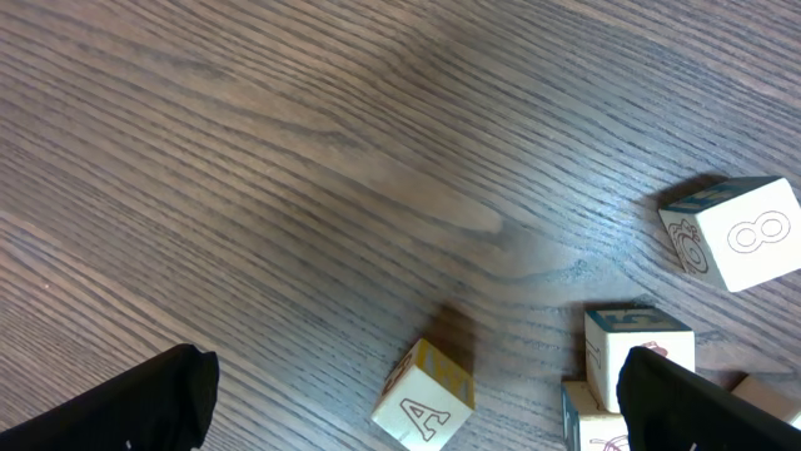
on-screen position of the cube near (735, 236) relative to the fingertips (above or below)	Above.
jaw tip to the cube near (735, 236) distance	12.6 centimetres.
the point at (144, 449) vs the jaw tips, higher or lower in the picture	Lower.
